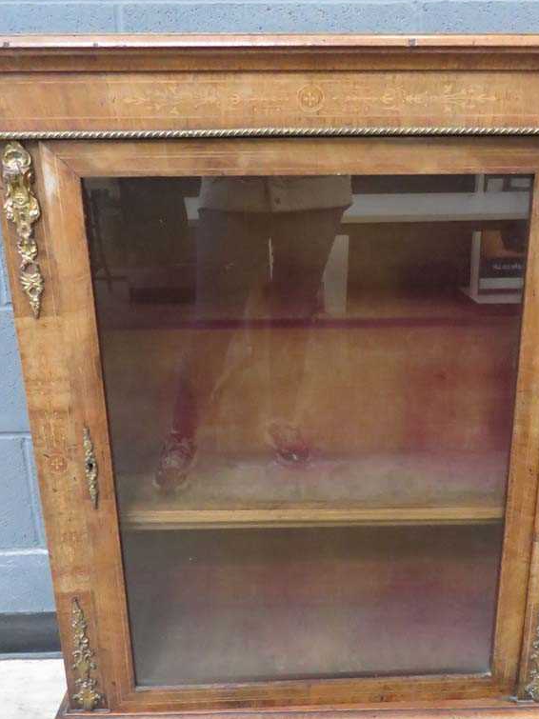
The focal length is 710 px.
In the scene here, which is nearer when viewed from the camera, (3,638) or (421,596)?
(421,596)

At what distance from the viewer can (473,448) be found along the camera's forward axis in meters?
0.95

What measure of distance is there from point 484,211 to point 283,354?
31 centimetres

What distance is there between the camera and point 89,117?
0.80 meters

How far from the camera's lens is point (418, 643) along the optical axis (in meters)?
1.01

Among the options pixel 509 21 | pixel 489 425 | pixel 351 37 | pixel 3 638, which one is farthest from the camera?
pixel 3 638

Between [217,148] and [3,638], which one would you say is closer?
[217,148]

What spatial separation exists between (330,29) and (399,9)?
11cm

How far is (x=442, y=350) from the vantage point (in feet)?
3.08

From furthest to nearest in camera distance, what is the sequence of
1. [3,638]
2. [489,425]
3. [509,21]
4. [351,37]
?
[3,638] > [509,21] > [489,425] > [351,37]

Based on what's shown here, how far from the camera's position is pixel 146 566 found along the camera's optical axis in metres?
1.00

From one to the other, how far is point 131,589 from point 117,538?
0.09 m

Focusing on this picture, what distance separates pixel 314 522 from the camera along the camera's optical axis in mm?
1009

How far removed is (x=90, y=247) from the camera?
2.78 ft

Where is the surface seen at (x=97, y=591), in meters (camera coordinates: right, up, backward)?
(-0.23, -0.31, -0.96)

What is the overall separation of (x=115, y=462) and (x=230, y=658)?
0.35m

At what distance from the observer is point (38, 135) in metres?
0.81

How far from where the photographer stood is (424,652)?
1006mm

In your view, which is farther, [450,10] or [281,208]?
[450,10]

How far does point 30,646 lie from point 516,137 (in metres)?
1.23

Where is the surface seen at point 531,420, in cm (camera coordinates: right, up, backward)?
(33, -8, -88)

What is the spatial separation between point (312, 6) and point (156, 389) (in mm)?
631

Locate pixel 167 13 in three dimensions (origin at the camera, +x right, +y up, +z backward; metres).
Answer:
(-0.15, 0.52, -1.11)
